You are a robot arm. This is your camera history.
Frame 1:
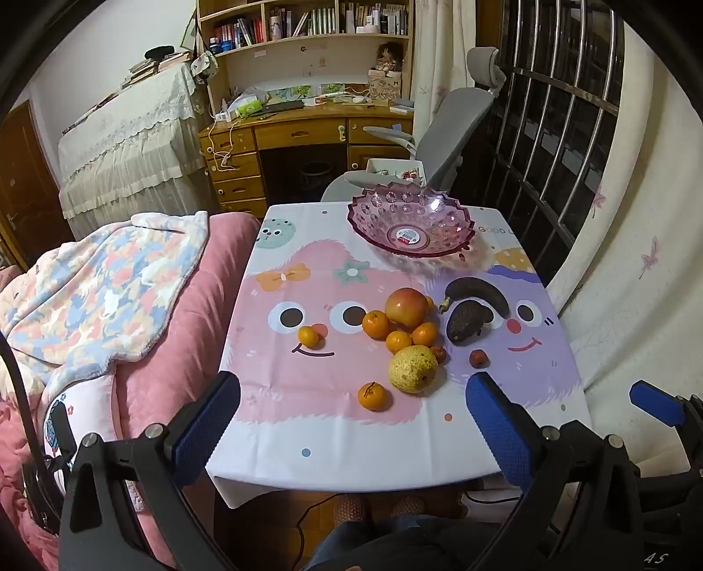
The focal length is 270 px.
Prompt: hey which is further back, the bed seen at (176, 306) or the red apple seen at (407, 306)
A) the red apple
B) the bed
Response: B

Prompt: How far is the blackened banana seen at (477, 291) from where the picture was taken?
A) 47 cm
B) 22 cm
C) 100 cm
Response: A

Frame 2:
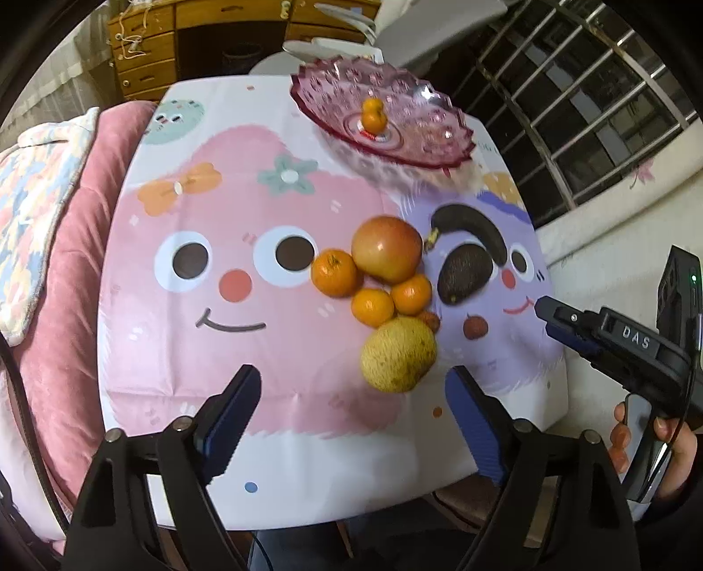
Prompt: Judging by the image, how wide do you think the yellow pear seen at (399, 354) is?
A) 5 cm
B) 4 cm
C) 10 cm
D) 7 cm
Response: D

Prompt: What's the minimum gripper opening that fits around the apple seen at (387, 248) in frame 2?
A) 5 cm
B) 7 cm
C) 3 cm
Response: B

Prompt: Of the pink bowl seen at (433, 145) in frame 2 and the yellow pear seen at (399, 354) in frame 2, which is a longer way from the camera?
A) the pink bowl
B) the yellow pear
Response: A

